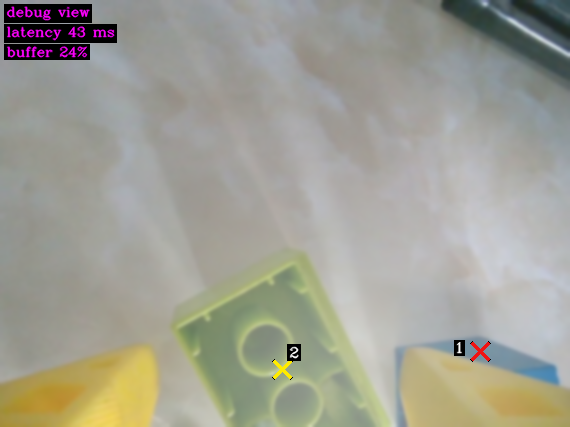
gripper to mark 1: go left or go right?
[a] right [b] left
[a] right
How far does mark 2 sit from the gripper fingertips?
6 millimetres
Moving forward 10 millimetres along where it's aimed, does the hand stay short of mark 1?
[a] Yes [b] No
[a] Yes
